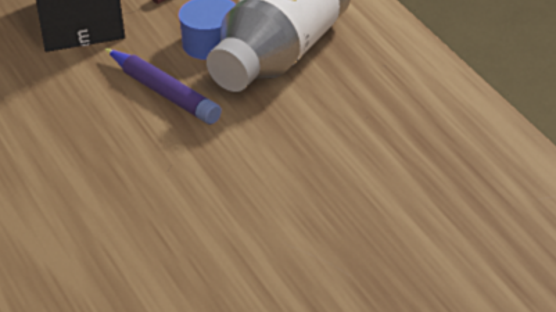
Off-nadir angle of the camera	51°
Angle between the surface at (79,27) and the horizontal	90°
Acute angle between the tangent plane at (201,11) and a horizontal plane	0°
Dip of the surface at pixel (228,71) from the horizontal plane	90°
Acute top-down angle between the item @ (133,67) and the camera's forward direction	41°
